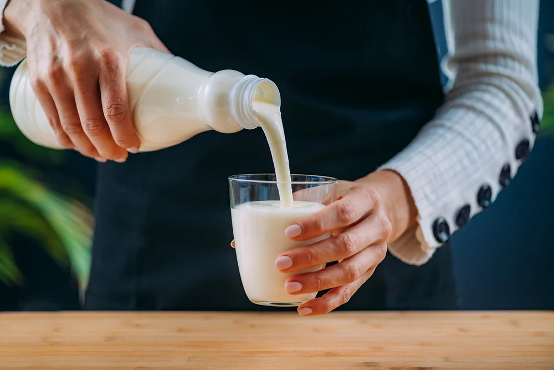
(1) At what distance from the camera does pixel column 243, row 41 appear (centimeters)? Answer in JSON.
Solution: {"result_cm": 85}
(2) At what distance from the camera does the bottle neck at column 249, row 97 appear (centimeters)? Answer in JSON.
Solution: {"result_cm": 61}
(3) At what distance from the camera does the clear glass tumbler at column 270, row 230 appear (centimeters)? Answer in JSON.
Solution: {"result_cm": 62}
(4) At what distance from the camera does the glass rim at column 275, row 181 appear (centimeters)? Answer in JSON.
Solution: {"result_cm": 62}
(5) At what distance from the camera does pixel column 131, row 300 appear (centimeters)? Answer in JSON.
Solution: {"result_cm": 89}
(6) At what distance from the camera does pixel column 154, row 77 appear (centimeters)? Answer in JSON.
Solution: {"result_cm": 65}
